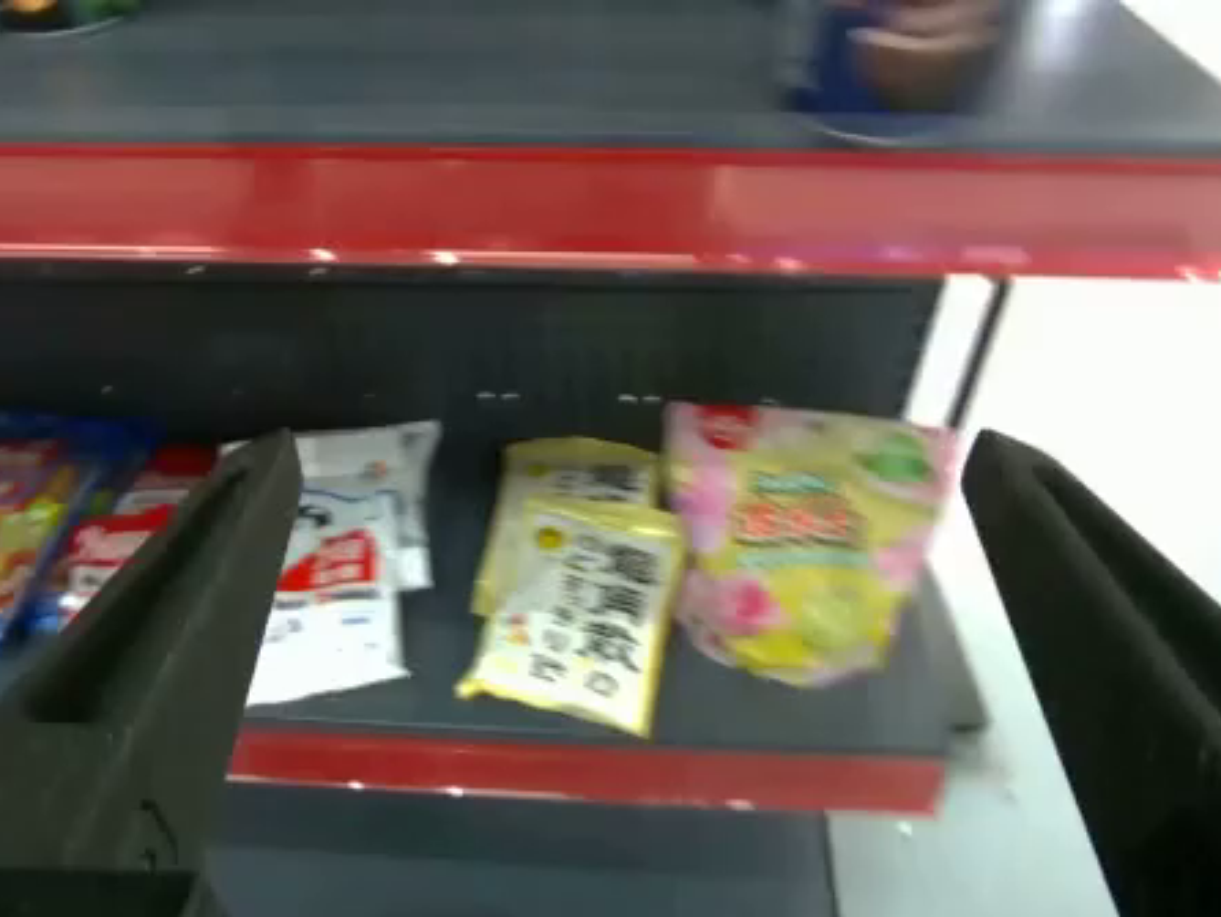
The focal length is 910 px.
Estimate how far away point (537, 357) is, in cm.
77.0
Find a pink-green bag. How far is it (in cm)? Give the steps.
Pixel: (808, 535)
Edge pixels: (684, 537), (924, 561)
Apparent span = √((924 - 684)² + (561 - 537)²) = 241 px
True span ≈ 15.5 cm
Distance from the camera = focal length × true span / apparent span = 910 × 15.5 / 241 = 58.5 cm
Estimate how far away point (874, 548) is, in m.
0.589
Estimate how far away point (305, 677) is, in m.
0.645
